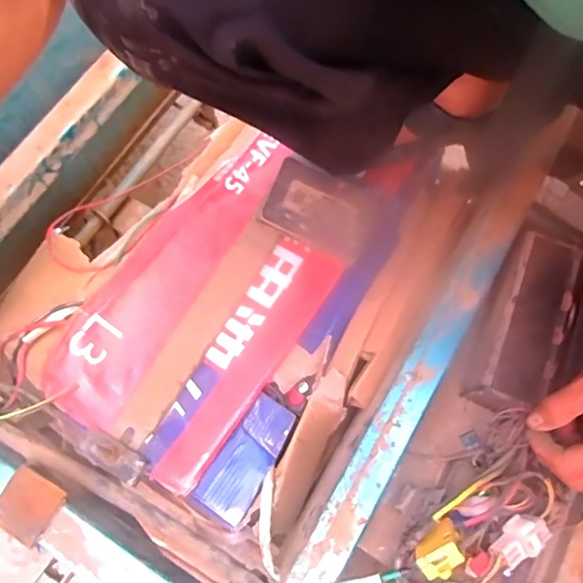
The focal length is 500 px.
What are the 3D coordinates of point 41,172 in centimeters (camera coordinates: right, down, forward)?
(-28.5, -13.6, 56.7)

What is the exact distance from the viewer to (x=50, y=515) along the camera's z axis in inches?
16.98

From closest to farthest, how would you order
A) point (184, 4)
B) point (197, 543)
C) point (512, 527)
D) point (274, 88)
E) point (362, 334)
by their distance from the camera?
point (184, 4)
point (274, 88)
point (512, 527)
point (197, 543)
point (362, 334)

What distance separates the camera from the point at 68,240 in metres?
0.594

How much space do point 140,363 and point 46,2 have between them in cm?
34.6

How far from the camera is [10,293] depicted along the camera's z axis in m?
0.593

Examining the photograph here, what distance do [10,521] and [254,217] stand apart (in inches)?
14.99

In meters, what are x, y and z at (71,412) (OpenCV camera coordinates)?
(-0.229, 0.126, 0.519)

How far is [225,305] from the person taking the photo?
1.827 ft

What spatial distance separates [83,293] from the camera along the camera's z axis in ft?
1.841

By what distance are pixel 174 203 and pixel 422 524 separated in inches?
17.21

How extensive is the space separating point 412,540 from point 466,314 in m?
0.212

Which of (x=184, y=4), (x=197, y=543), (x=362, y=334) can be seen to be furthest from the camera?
(x=362, y=334)

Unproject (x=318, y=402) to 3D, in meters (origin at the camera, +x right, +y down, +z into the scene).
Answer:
(0.028, 0.112, 0.502)

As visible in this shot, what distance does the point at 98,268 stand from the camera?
570mm

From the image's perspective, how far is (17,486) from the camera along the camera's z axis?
0.435m

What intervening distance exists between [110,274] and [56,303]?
0.066 meters

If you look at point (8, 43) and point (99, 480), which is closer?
point (8, 43)

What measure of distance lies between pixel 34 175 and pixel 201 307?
9.49 inches

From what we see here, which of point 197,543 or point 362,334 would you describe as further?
point 362,334

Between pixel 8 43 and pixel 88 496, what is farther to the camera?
pixel 88 496

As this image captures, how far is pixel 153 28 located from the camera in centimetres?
24.6

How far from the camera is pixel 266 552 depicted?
461 millimetres
